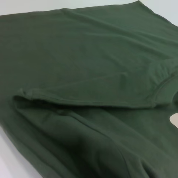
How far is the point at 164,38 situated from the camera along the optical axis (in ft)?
1.67

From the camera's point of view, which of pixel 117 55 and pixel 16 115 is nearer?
pixel 16 115

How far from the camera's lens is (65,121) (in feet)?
0.84

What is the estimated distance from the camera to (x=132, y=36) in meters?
0.49

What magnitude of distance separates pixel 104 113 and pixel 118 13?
1.166 feet

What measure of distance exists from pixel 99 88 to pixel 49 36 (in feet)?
0.50

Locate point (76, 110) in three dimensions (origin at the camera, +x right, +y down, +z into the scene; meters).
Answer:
(-0.016, 0.027, 0.284)

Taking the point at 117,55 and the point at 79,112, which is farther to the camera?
the point at 117,55

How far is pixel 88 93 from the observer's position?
0.31 m

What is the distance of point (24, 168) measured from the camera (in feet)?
0.70

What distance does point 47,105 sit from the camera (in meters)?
0.28

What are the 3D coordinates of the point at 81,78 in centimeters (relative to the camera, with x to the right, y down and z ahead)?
(-1.1, -1.5, 33.7)

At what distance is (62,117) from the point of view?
10.32 inches

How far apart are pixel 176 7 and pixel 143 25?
248 mm

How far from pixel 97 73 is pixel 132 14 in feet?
0.98

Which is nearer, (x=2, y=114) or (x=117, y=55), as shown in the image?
(x=2, y=114)

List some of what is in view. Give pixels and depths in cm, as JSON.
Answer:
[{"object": "shirt", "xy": [80, 55], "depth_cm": 38.6}]

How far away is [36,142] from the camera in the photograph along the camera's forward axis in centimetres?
23.7
